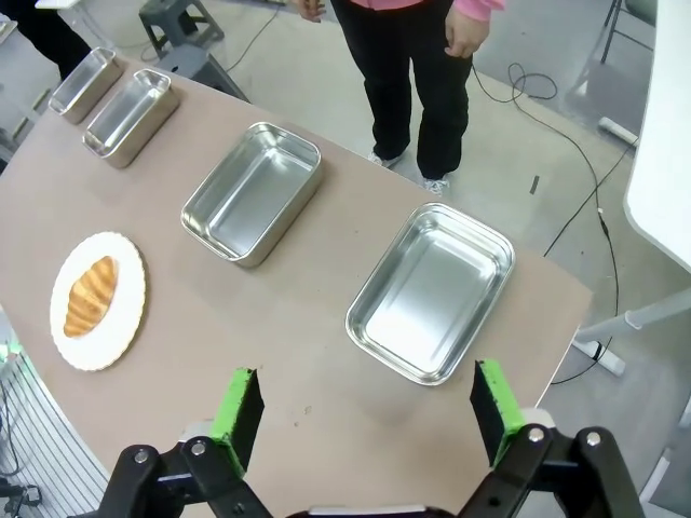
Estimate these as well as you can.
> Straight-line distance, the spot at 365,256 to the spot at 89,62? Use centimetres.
81.8 centimetres.
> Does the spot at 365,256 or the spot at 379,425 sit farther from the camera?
The spot at 365,256.
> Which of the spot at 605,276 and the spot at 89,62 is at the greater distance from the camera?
The spot at 605,276.
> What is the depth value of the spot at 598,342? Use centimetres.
115.4 centimetres.
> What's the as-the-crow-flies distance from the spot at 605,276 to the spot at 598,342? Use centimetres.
26.8 centimetres.
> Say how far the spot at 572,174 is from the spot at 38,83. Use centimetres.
384.4 centimetres.
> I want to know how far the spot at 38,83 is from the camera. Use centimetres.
228.6 centimetres.
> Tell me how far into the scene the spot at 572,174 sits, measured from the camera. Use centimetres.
139.4 centimetres.
